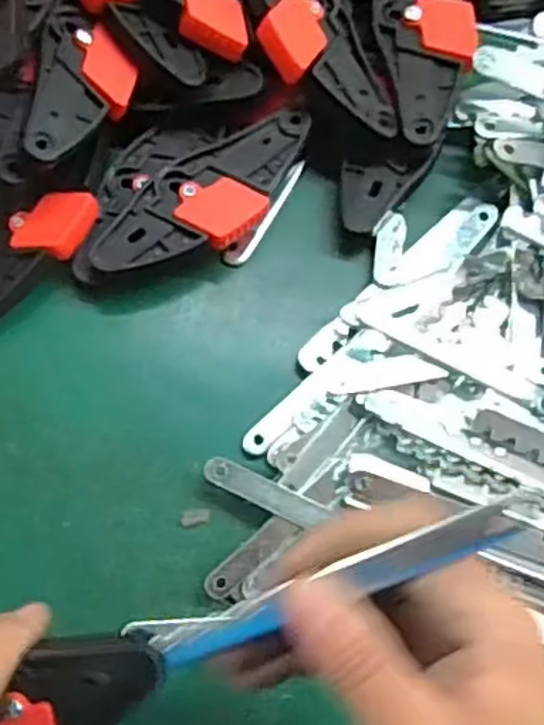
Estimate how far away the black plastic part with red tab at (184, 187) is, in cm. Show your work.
Edge pixels: (75, 272), (309, 117)
True size ≈ 13.5 cm
Apparent size = √((309 - 75)² + (272 - 117)²) = 281 px
Focal length ≈ 810 px
Distance from the camera = focal length × true size / apparent size = 810 × 13.5 / 281 = 38.9 cm
